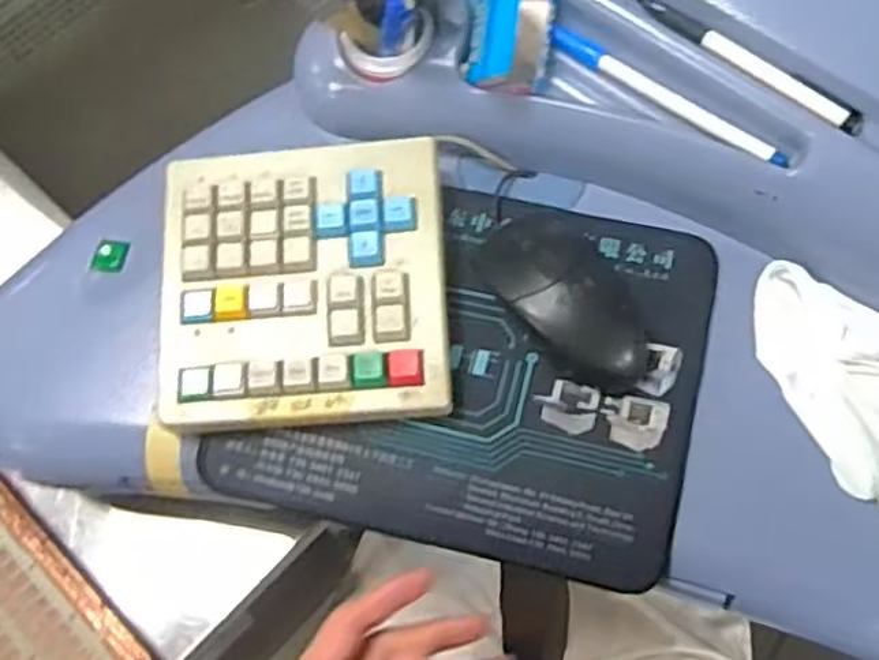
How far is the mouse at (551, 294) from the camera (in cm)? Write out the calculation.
Edges: (501, 222), (639, 380)
Real size parallel to the image plane ≈ 11.5 cm
Size in pixels = sqrt((639 - 501)^2 + (380 - 222)^2) = 210 px
Focal length ≈ 830 px
Distance from the camera = focal length * real size / size in pixels = 830 * 11.5 / 210 = 45.5 cm
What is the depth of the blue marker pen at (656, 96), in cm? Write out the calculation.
Edges: (551, 33), (788, 166)
Real size parallel to the image plane ≈ 15.0 cm
Size in pixels = sqrt((788 - 551)^2 + (166 - 33)^2) = 272 px
Distance from the camera = focal length * real size / size in pixels = 830 * 15.0 / 272 = 45.8 cm
